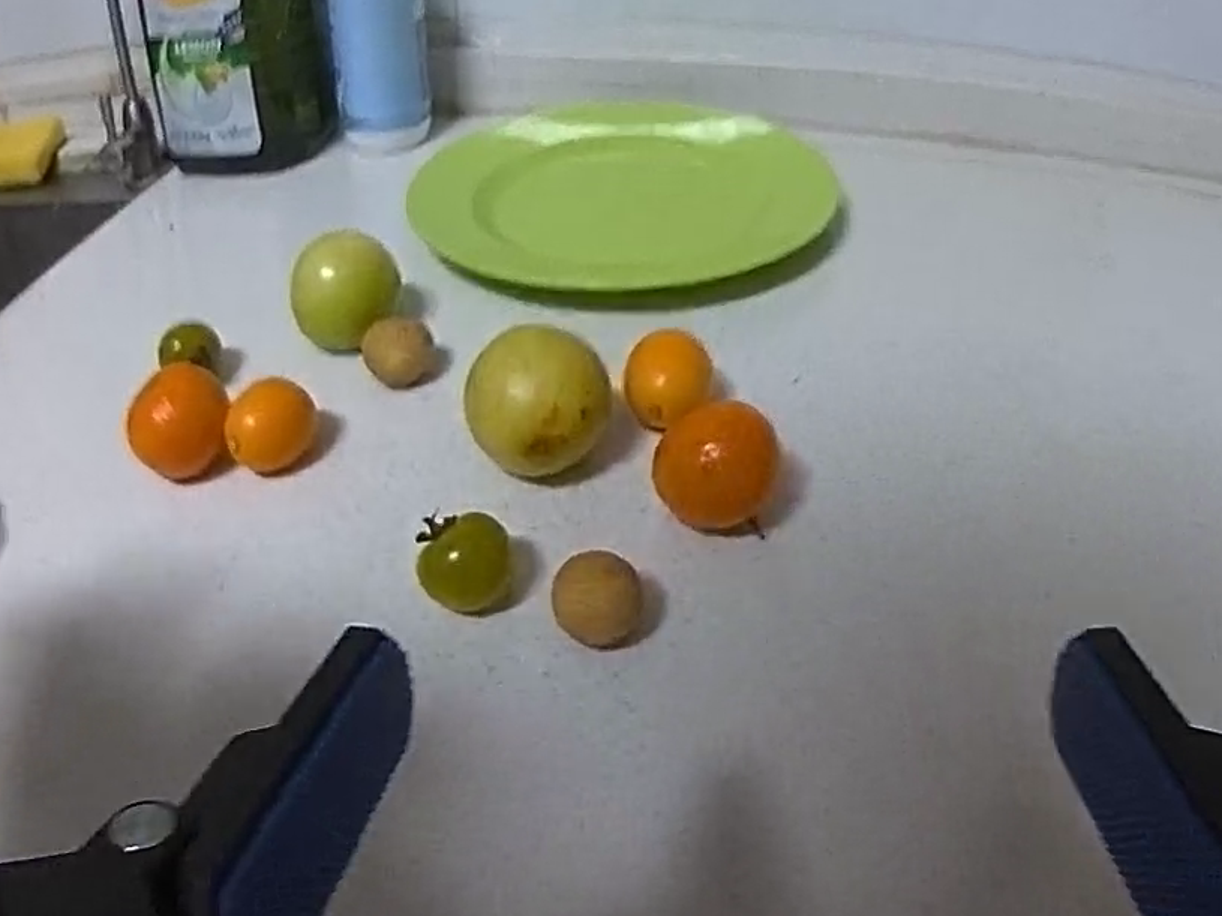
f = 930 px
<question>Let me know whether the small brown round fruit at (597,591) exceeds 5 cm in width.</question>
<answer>No</answer>
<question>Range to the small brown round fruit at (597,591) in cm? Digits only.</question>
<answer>24.5</answer>
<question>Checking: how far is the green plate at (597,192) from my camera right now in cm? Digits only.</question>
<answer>48.5</answer>
